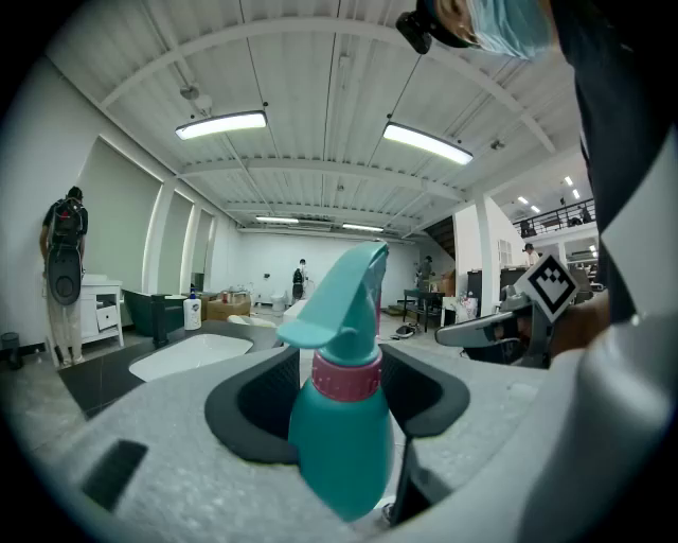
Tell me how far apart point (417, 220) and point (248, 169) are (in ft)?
14.42

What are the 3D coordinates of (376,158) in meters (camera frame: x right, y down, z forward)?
(0.582, -1.737, 2.202)

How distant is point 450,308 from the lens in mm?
2557

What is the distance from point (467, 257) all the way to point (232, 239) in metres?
6.59

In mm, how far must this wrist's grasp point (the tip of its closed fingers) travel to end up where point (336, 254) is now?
5247

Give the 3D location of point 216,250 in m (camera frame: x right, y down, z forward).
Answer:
(-3.450, -0.500, 3.837)

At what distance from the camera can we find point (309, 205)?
4006 mm

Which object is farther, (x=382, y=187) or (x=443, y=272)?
(x=443, y=272)

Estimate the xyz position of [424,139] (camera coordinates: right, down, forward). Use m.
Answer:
(0.933, -1.428, 1.360)

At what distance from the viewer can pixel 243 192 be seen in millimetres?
3269

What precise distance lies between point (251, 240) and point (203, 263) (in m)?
1.81

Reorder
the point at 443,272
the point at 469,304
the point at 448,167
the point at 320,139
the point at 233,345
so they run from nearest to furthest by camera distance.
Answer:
the point at 233,345 → the point at 320,139 → the point at 448,167 → the point at 469,304 → the point at 443,272

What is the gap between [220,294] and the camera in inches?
111.59

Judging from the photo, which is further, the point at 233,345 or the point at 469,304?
the point at 469,304

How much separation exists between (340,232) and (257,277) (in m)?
3.13

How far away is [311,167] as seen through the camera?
7.485 ft

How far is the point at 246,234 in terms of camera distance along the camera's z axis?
4.99 m

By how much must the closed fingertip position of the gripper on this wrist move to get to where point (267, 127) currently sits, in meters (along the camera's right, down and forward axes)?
(-0.959, -1.913, 1.488)

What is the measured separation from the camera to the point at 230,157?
2.07m

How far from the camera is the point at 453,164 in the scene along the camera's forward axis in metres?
2.00

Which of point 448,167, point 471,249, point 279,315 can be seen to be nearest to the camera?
point 448,167

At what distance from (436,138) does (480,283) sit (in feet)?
9.36

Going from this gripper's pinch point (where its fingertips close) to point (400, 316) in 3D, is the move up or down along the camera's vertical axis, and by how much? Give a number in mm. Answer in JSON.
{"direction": "down", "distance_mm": 1452}

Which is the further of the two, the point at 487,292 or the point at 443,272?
the point at 443,272

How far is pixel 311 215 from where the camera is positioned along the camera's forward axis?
463.2 cm

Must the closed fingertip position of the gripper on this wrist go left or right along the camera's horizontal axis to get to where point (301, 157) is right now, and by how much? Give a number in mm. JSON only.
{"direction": "left", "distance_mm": 625}

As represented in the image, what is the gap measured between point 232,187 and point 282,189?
3.873ft
